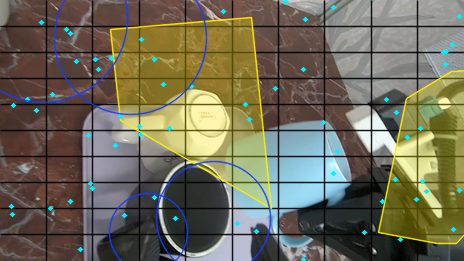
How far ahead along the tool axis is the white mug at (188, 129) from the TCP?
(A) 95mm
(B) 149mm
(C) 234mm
B
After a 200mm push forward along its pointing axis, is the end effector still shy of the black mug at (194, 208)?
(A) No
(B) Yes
A
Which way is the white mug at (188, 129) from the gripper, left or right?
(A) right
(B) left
B
